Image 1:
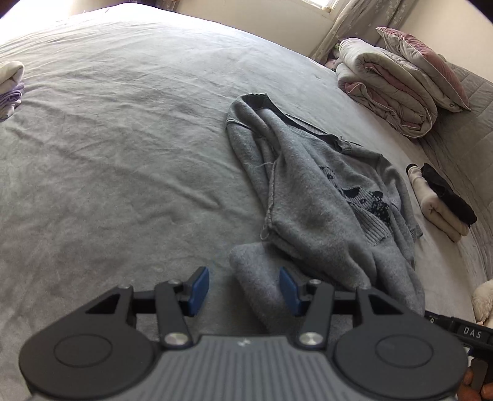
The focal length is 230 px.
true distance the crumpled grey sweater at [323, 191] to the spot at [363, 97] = 0.901 metres.
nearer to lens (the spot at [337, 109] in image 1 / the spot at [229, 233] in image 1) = The spot at [229, 233] in image 1.
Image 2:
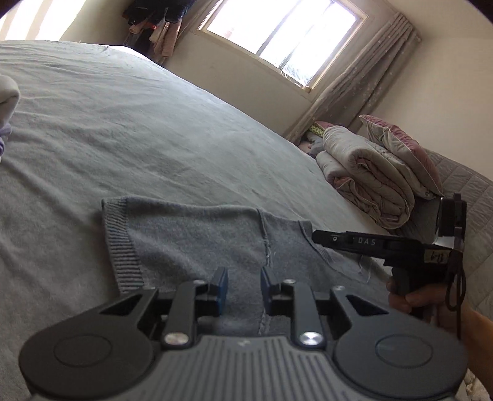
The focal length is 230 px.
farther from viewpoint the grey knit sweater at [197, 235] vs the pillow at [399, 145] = The pillow.
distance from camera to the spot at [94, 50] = 0.667 metres.
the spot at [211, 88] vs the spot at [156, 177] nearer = The spot at [156, 177].
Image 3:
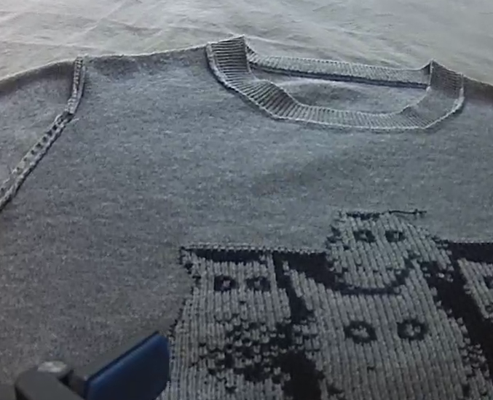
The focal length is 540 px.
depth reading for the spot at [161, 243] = 0.246 metres.
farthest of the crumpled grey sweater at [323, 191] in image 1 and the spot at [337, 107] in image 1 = The spot at [337, 107] in image 1.
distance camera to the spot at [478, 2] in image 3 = 0.598 metres.
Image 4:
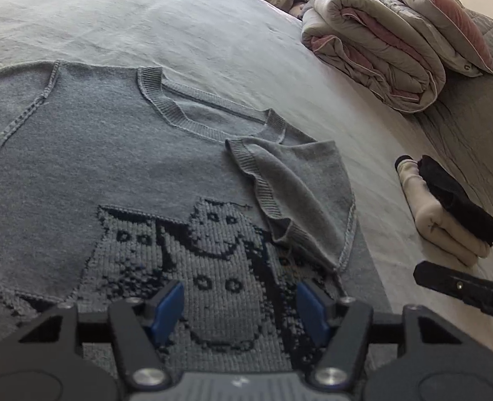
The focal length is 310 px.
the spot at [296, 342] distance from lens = 0.196 metres.
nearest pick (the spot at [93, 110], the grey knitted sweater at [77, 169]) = The grey knitted sweater at [77, 169].
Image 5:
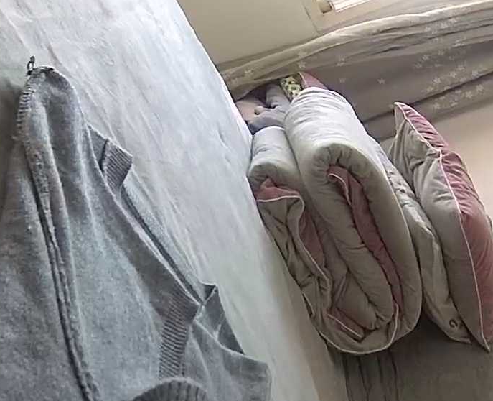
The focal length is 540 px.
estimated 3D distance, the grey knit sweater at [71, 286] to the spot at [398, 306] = 1.053 metres.
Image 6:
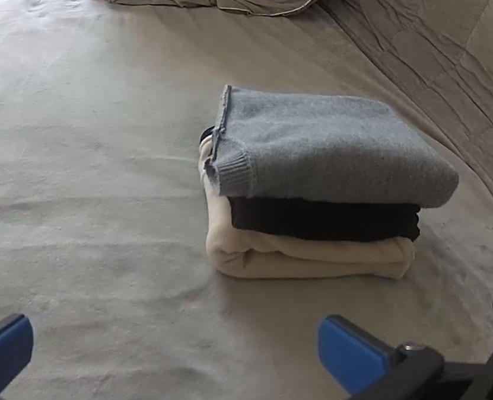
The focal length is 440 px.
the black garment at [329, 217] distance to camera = 0.342 metres.
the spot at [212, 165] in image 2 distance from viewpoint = 0.352 metres.
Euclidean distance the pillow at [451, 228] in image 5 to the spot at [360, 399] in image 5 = 0.433 metres.
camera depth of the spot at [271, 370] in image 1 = 0.049 metres.
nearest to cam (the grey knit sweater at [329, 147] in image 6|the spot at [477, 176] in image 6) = The grey knit sweater at [329, 147] in image 6.
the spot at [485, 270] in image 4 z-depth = 0.501 metres.
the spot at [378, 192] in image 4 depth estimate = 0.434 metres.
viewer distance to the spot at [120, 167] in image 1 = 0.194 metres.
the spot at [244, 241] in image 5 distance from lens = 0.760 metres.
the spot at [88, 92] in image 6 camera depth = 0.537 metres.
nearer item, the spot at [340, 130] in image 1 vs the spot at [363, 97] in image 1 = The spot at [340, 130] in image 1.
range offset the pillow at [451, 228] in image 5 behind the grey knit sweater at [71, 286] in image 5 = 0.872 metres.
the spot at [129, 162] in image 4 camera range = 0.232 metres.
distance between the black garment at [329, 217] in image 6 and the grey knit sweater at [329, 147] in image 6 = 0.059 metres.
